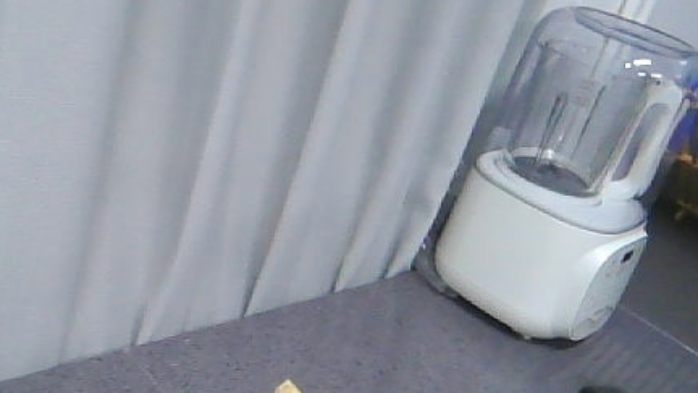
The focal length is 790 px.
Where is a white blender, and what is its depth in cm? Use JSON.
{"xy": [543, 233], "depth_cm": 87.8}
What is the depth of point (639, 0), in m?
1.057
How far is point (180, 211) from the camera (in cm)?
67.7
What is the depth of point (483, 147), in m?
0.951
